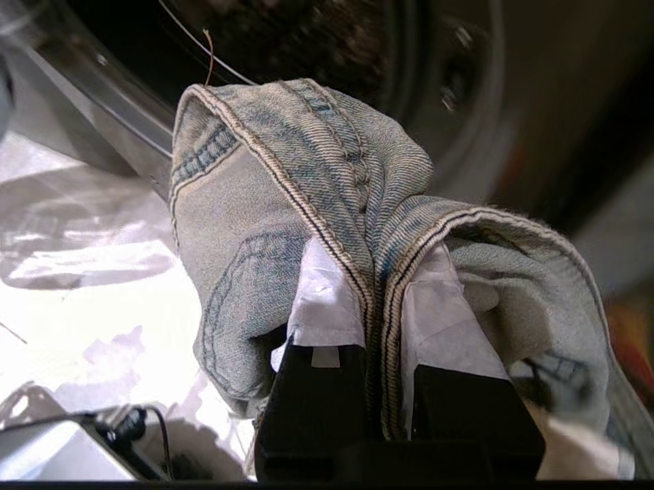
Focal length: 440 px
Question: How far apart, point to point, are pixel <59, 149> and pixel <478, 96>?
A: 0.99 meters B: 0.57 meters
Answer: A

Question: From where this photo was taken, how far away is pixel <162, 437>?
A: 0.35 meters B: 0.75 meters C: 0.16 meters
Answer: B

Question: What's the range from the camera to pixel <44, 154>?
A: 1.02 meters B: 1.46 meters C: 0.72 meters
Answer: A

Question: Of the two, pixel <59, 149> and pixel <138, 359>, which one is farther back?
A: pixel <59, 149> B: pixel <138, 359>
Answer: A

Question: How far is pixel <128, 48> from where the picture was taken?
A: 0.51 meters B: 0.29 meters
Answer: A

